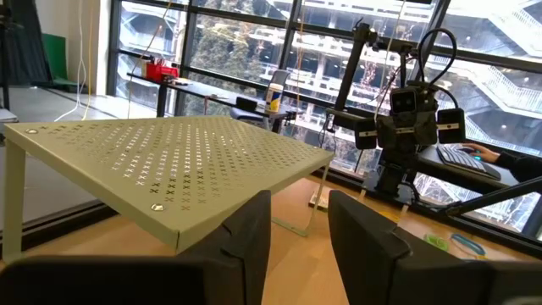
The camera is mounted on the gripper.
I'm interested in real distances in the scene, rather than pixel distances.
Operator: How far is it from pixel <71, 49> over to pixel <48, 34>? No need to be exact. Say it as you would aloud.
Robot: One foot
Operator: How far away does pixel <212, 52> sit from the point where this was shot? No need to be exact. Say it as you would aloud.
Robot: Twelve feet
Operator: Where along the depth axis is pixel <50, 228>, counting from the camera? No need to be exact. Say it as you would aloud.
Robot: One foot
